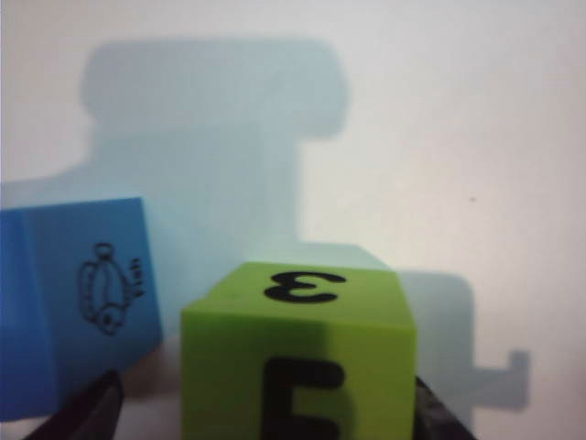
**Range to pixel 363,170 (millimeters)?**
roughly 129 mm

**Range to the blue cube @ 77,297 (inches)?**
roughly 4.0 in

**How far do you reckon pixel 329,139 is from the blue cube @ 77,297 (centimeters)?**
roughly 8.2 cm

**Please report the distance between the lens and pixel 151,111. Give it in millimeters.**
roughly 136 mm

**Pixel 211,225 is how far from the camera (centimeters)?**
roughly 13.8 cm

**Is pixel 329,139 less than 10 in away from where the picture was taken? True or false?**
true

